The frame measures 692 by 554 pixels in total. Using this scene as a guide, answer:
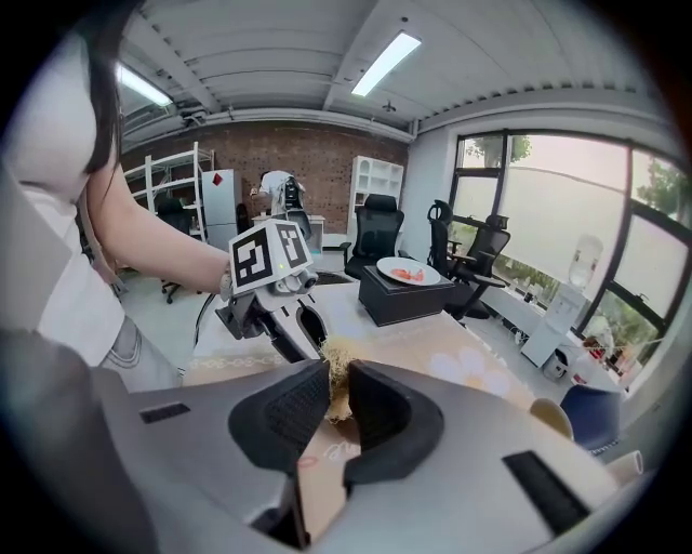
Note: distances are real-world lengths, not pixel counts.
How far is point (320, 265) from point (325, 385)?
2607 millimetres

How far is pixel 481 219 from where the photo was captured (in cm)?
199.7

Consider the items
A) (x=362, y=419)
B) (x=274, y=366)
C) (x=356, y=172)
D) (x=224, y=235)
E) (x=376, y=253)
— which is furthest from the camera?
(x=356, y=172)

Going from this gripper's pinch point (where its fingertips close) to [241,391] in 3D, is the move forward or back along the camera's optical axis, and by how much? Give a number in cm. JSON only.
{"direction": "back", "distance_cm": 5.2}

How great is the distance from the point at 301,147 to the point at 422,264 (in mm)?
3159

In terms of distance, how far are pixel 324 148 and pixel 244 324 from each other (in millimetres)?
3347

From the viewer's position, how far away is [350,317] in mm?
373

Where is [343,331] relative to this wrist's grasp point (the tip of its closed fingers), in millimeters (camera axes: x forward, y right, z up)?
(223, 10, -52)

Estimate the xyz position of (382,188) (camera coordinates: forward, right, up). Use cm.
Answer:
(291.5, 79.7, 181.0)

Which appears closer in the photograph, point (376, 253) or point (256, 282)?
point (256, 282)

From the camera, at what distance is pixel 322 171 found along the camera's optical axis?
2649 mm

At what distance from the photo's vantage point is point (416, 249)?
2.96 m

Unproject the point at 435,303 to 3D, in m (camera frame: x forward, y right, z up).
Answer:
(0.373, 0.233, -0.057)

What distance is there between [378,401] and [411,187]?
3.70 m

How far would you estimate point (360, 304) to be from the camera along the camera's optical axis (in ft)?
1.38

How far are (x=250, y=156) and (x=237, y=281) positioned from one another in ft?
10.90

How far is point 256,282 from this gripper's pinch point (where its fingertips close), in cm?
10.0

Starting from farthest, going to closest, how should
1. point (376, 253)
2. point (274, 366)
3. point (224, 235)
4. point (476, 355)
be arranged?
point (224, 235) → point (376, 253) → point (476, 355) → point (274, 366)

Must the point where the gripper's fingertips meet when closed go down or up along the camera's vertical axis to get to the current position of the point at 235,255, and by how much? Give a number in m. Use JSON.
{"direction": "up", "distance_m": 0.080}

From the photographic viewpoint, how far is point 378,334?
1.077ft

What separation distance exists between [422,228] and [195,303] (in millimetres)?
3604

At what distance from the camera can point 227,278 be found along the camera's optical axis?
0.18 metres

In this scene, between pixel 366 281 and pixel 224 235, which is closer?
pixel 366 281

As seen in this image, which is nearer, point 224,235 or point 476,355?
point 476,355

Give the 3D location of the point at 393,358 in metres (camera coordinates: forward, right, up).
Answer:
(0.276, 0.094, -0.143)

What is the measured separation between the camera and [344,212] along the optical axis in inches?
121.98

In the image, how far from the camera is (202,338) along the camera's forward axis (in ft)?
0.85
